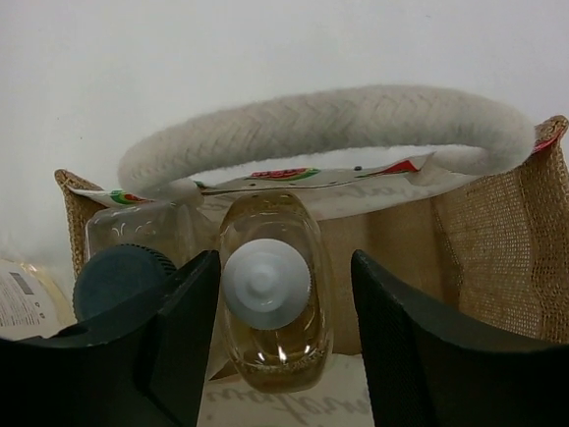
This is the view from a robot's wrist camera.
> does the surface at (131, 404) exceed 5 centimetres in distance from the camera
yes
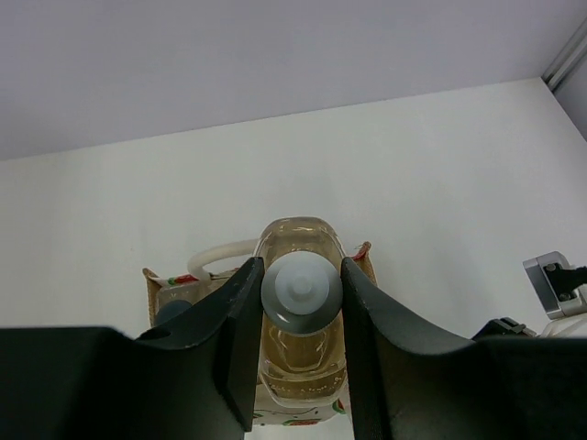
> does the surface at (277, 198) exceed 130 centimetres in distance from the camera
no
